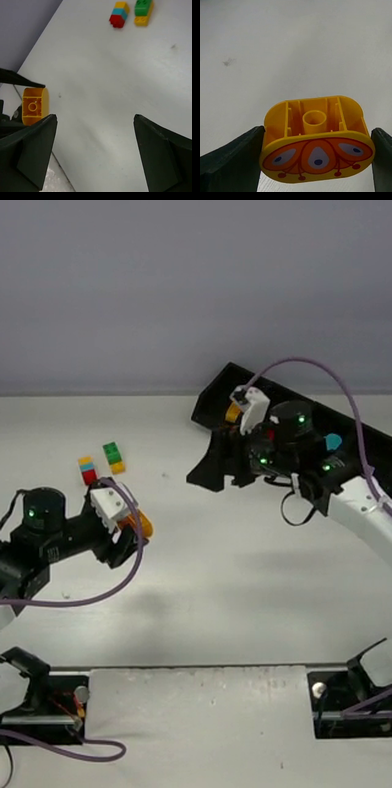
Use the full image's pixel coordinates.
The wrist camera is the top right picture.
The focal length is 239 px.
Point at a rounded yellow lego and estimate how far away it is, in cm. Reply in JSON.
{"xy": [315, 139], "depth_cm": 11.5}
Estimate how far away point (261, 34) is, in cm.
41.0
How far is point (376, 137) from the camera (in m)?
0.129
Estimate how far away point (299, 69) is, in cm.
38.0
